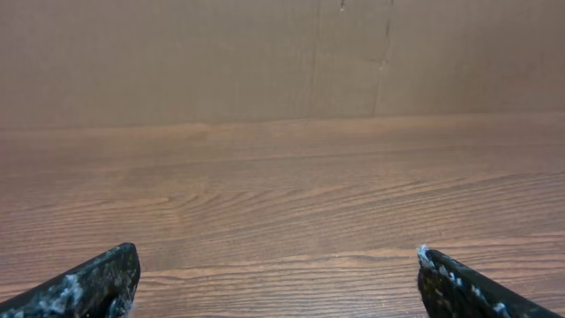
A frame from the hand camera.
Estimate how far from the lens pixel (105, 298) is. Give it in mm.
around 78 mm
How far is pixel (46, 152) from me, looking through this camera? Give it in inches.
around 19.5 in
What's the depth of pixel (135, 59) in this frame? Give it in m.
around 0.537 m
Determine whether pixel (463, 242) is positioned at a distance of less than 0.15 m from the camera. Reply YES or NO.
NO
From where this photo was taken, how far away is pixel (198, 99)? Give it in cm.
around 58.8 cm
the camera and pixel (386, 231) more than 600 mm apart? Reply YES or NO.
NO
